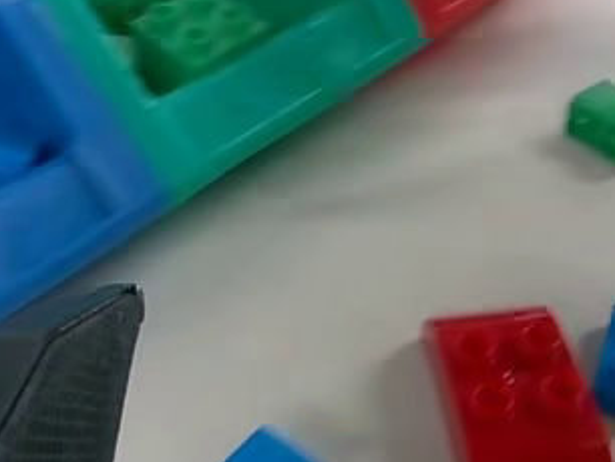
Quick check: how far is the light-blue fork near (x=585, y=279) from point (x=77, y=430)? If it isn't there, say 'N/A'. N/A
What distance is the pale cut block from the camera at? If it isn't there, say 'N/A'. N/A
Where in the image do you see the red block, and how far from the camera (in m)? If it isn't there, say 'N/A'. (x=519, y=420), 0.175 m
